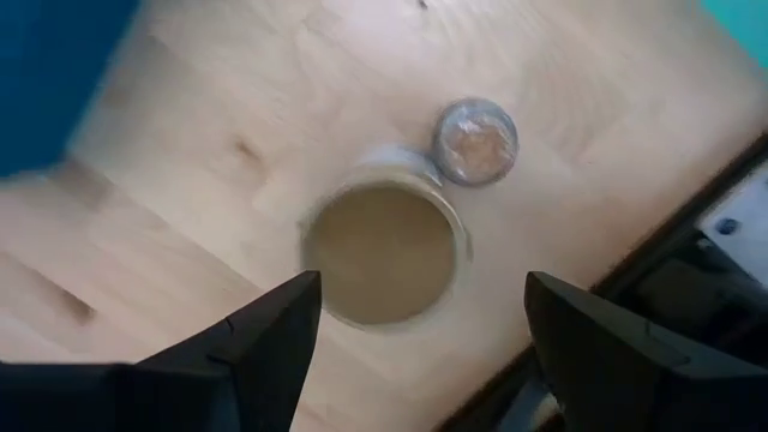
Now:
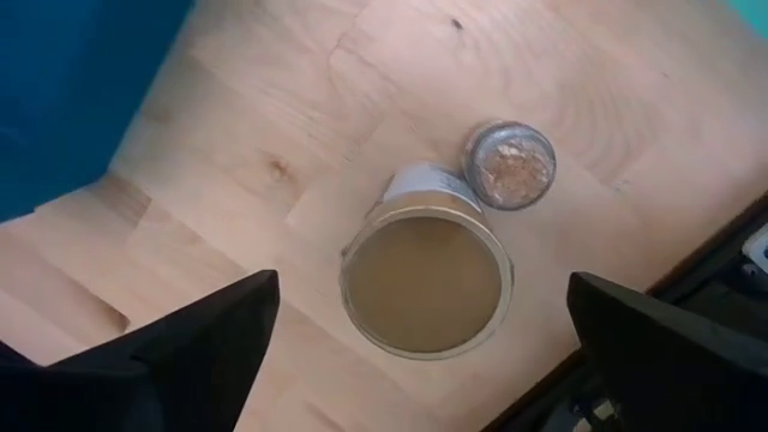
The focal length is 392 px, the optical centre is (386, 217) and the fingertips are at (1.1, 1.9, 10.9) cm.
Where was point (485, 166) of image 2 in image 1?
[448, 142]
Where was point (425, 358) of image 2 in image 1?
[379, 330]
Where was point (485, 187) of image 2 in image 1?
[449, 164]
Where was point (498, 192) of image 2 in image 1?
[461, 168]
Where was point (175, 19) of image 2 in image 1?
out of view
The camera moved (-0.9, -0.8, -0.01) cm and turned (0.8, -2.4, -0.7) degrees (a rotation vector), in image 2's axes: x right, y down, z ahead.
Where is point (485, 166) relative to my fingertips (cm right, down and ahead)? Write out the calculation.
Same point in image 1: (448, 142)
Lens distortion: small
Without the rotation = (448, 142) rotated by (-0.8, 2.4, 0.7) degrees = (466, 148)
Parallax in x = 466 - 485 = -19 px
Pixels from centre = 466 - 386 = 80 px
Depth = (focal length * move right - pixels from centre * move ahead) / parallax = (392 * (-0.9) - 80 * (-0.01)) / (-19) = (-352.8 - (-0.8)) / (-19) = -352 / (-19) = 18.5 cm
Right of the camera = (x - centre x) * depth / focal length = (485 - 386) * 18.5 / 392 = 4.7 cm
Down from the camera = (y - centre y) * depth / focal length = (166 - 217) * 18.5 / 392 = -2.4 cm
Offset = (right, down, depth) - fingertips = (4.7, -2.4, 18.5) - (1.1, 1.9, 10.9) = (3.6, -4.3, 7.6) cm
Between the fingers? no
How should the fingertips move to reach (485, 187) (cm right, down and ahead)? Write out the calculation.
Same point in image 1: (449, 164)
Lens distortion: small
Without the rotation = (449, 164) rotated by (-0.8, 2.4, 0.7) degrees = (466, 170)
Parallax in x = 466 - 485 = -19 px
Pixels from centre = 466 - 386 = 80 px
Depth = (focal length * move right - pixels from centre * move ahead) / parallax = (392 * (-0.9) - 80 * (-0.01)) / (-19) = (-352.8 - (-0.8)) / (-19) = -352 / (-19) = 18.5 cm
Right of the camera = (x - centre x) * depth / focal length = (485 - 386) * 18.5 / 392 = 4.7 cm
Down from the camera = (y - centre y) * depth / focal length = (187 - 217) * 18.5 / 392 = -1.4 cm
Offset = (right, down, depth) - fingertips = (4.7, -1.4, 18.5) - (1.1, 1.9, 10.9) = (3.6, -3.3, 7.6) cm
Between the fingers? no
